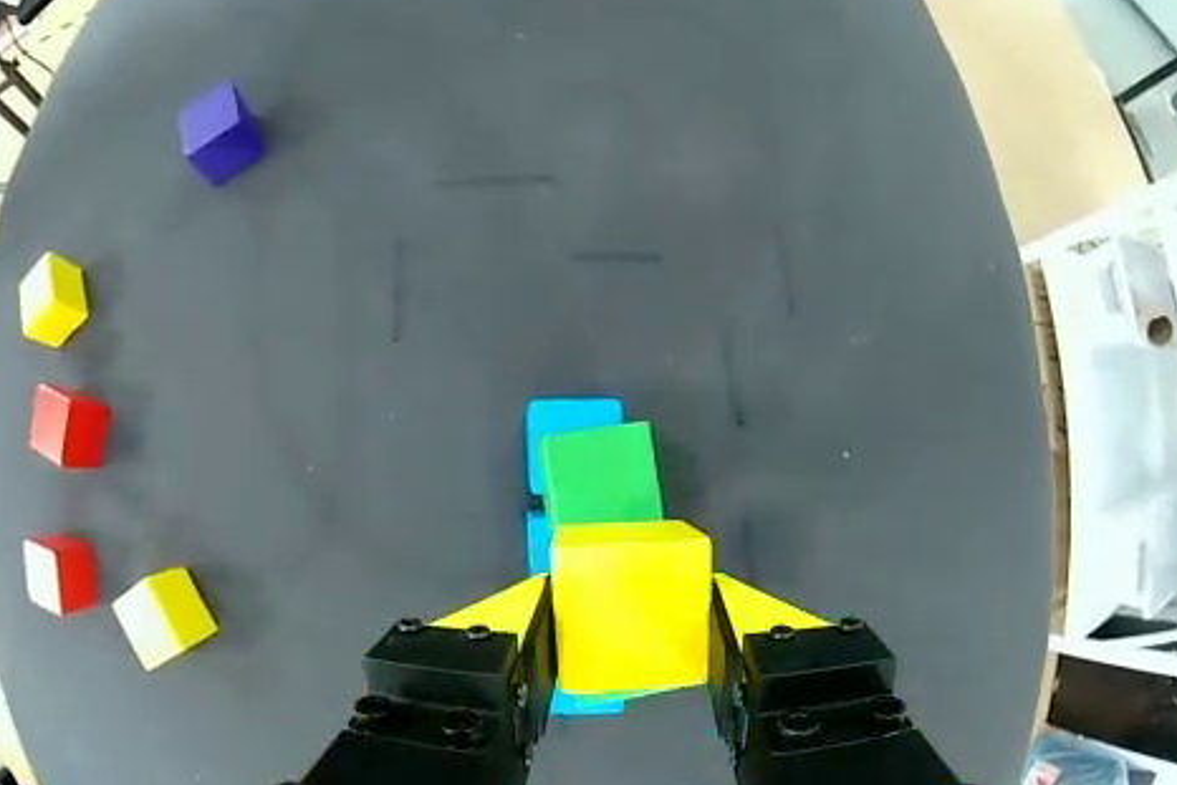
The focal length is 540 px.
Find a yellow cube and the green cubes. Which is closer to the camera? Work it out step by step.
Yellow cube: pixel (630, 604), depth: about 9.7 cm
Green cubes: pixel (602, 473), depth: about 13.9 cm
Compare the depths: 9.7 < 13.9
Answer: yellow cube
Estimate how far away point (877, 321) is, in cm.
23.6
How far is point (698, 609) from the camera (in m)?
0.10
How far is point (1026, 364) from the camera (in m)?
0.26
